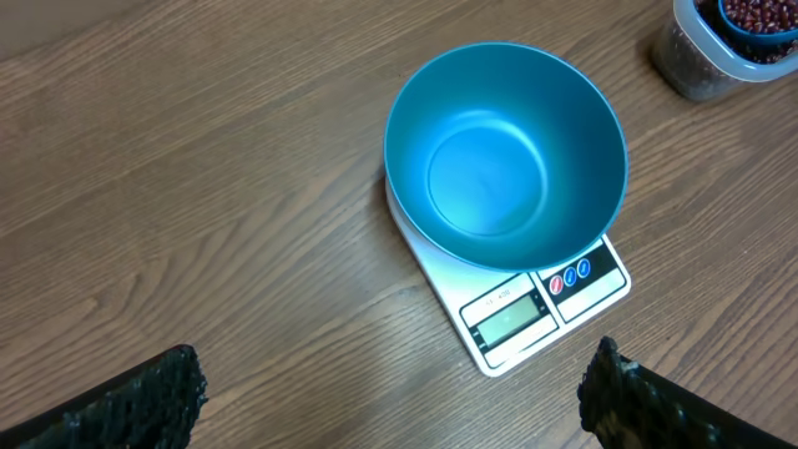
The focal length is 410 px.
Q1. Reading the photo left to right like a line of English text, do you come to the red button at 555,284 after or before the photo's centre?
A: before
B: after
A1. B

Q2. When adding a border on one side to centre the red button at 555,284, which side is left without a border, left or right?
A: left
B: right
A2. A

